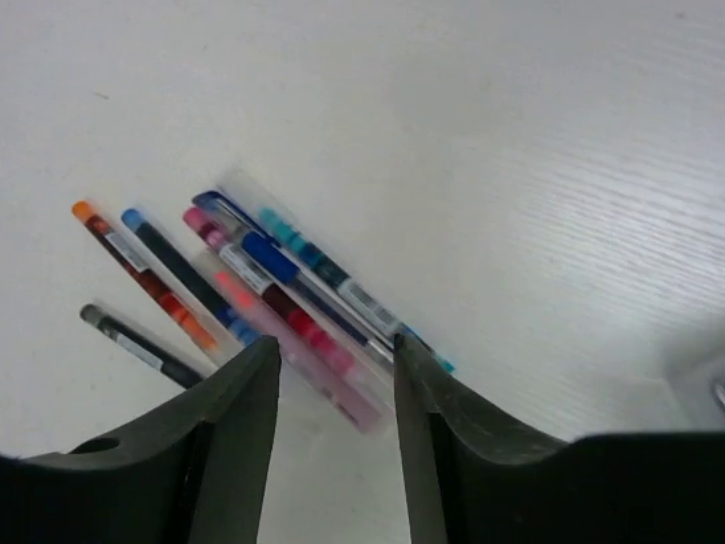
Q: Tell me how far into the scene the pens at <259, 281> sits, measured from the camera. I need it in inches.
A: 9.3
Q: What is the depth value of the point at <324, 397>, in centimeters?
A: 23.2
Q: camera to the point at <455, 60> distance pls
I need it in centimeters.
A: 23.0
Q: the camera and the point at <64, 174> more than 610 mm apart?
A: No.
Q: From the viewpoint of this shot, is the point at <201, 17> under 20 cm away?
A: No.
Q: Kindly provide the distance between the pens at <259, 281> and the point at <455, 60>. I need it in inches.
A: 5.2
